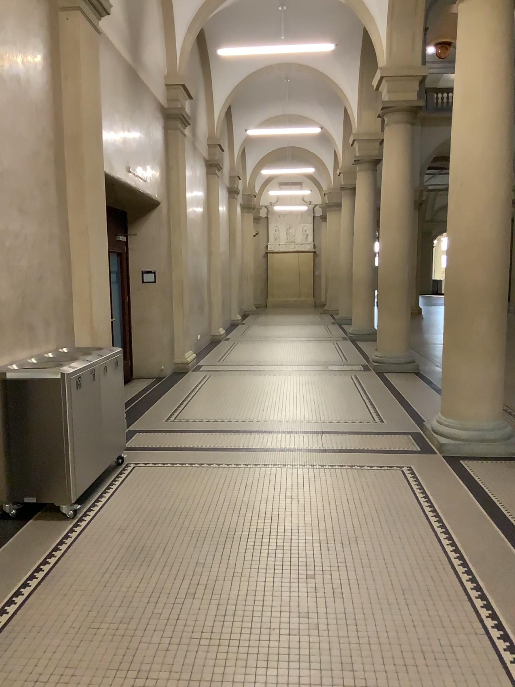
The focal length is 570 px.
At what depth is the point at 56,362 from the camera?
423 cm

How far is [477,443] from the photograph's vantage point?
486cm

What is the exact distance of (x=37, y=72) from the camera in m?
4.39

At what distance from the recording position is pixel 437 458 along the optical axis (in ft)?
15.7

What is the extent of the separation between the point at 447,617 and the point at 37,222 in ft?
12.7

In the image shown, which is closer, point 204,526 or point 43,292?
point 204,526

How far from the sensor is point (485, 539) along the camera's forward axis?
339 centimetres

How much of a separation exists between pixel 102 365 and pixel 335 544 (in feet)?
7.37

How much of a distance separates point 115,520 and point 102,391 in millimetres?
1131

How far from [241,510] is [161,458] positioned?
1.30 metres

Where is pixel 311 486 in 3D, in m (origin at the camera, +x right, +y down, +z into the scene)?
(0.41, 1.13, 4.30)

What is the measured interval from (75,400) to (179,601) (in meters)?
1.60

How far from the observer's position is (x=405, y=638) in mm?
2520

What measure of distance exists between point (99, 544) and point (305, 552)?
4.04 ft

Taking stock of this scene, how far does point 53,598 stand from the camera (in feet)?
9.37

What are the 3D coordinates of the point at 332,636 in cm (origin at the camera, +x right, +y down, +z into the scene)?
(34, 134, 255)

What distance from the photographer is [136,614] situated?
271cm

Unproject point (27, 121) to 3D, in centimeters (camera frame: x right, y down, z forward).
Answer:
(-172, -161, 426)

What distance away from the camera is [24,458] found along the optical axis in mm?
3836
